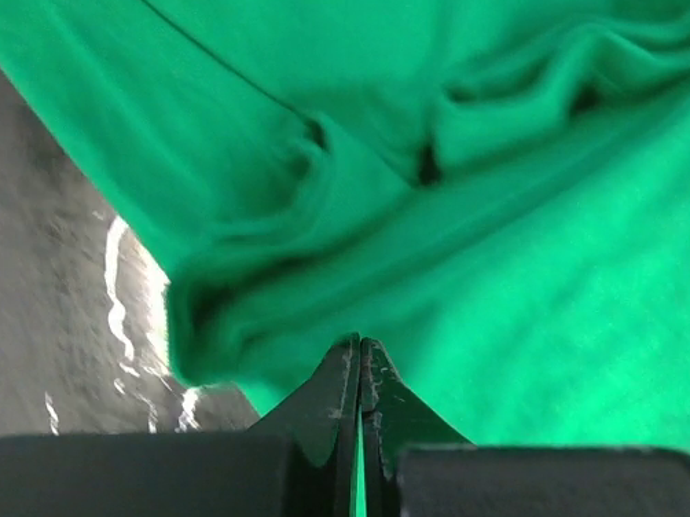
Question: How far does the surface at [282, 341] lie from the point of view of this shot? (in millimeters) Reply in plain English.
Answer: The surface at [282, 341] appears at a camera distance of 159 millimeters.

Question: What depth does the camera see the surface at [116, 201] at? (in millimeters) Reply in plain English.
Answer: The range from the camera to the surface at [116, 201] is 150 millimeters.

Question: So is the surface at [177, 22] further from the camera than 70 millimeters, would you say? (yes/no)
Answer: yes

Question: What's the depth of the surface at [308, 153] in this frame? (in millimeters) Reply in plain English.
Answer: The surface at [308, 153] has a depth from the camera of 147 millimeters.

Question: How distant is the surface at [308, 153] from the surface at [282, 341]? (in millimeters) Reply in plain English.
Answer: As the crow flies, the surface at [282, 341] to the surface at [308, 153] is 55 millimeters.

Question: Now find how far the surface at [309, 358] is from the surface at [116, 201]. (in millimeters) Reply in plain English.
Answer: The straight-line distance between the surface at [116, 201] and the surface at [309, 358] is 70 millimeters.

